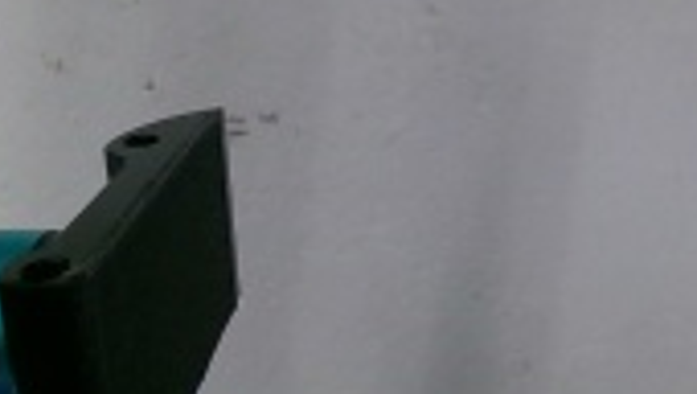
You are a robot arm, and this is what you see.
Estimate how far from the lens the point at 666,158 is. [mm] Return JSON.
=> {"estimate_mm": 205}
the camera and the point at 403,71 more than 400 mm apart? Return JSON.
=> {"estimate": false}
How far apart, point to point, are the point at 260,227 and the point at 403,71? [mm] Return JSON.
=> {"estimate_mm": 51}
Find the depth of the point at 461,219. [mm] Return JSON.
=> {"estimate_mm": 212}
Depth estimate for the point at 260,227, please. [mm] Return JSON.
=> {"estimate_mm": 217}
